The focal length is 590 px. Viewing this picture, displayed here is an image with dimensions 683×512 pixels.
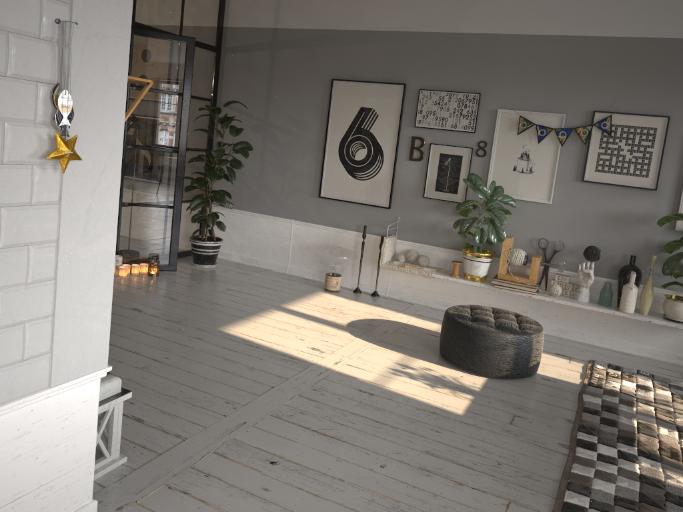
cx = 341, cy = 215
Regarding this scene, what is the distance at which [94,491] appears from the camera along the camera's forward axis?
2.35 meters

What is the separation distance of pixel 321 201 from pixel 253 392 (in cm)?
308

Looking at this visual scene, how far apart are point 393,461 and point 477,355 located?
141cm

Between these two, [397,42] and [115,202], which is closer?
[115,202]

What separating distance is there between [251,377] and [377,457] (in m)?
1.07

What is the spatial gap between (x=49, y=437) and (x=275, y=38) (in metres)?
5.17

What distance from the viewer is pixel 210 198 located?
5.96m

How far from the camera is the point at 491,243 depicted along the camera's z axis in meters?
5.43

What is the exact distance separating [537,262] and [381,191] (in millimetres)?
1667

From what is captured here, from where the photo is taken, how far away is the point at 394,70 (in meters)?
5.81

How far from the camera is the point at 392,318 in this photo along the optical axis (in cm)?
522

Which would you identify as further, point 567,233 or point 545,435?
point 567,233

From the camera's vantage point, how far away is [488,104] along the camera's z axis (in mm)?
5429

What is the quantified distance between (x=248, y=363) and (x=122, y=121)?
7.35ft

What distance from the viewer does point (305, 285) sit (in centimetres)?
603

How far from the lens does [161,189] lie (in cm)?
579

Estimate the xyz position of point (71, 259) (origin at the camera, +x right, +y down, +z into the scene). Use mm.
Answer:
(-866, 141, 1895)

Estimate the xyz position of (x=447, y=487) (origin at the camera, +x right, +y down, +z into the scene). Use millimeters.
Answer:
(481, 1231, 2670)

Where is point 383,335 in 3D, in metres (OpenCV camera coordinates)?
(0.33, 0.96, 4.73)

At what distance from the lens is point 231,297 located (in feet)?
17.4

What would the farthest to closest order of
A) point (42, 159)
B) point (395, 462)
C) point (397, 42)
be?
point (397, 42)
point (395, 462)
point (42, 159)

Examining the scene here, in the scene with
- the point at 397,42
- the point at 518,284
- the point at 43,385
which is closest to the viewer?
the point at 43,385

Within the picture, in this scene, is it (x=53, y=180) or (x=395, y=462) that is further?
(x=395, y=462)
